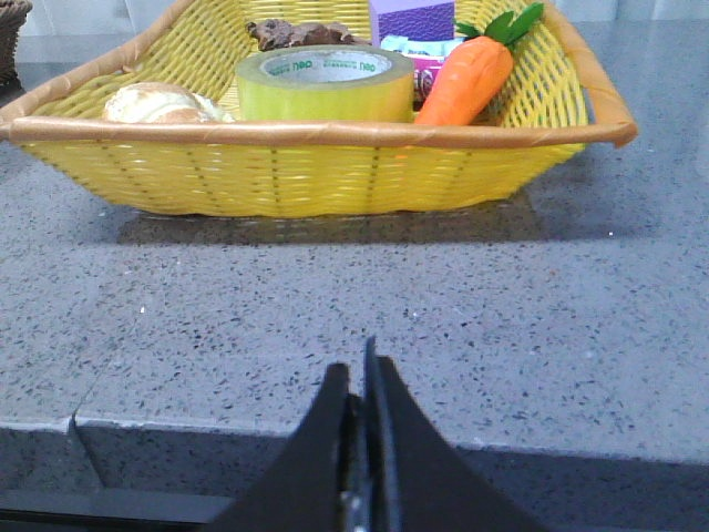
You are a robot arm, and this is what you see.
What distance is pixel (401, 364) from the camera at? A rough figure will do. Reply in plain English.
20 cm.

closer to camera: the toy carrot located at (464, 81) or the purple block located at (411, 20)? Reply in plain English.
The toy carrot, it seems.

Check the photo: how much farther is pixel (568, 255) than pixel (538, 384)? A rough figure will do. Reply in plain English.
Around 6 cm deeper.

How far does the bread roll located at (163, 104) sit from the toy carrot located at (464, 81)? A rough figure will do. Reply in plain English.
Around 17 cm, point to point.

Is it the case that the yellow basket located at (321, 177) is closer to the camera than pixel (88, 344)? Write 1 for yes and 0 for no.
0

